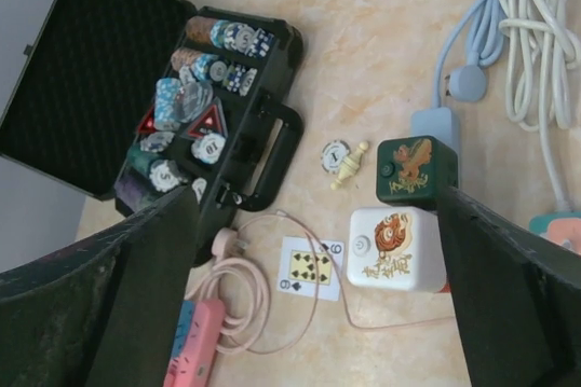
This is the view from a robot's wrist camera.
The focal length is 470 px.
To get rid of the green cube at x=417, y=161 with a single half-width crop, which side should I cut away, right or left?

right

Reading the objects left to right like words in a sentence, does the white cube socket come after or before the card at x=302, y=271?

after

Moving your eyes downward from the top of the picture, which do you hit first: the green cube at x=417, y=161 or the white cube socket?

the green cube

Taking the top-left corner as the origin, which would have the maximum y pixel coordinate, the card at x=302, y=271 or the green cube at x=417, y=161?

the card

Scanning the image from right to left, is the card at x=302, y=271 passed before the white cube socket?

no

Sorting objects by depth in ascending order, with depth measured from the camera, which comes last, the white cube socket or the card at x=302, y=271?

the card

